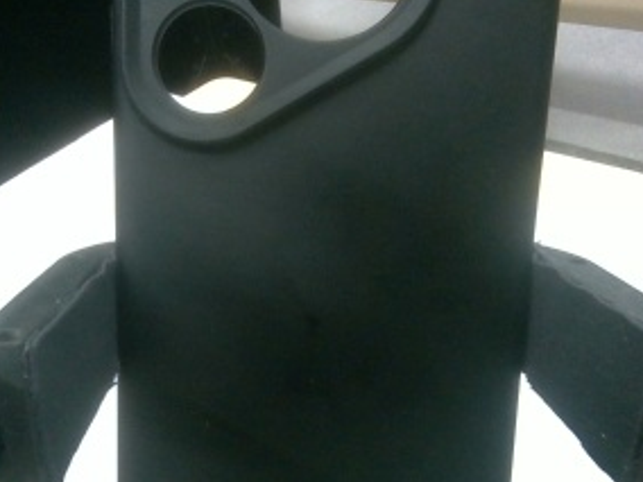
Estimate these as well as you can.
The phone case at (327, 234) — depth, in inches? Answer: Its depth is about 3 in.
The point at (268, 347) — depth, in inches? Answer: Its depth is about 3 in.
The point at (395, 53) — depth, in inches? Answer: Its depth is about 3 in.
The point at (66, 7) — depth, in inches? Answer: Its depth is about 33 in.
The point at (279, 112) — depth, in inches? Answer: Its depth is about 3 in.
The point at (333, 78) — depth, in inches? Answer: Its depth is about 3 in.
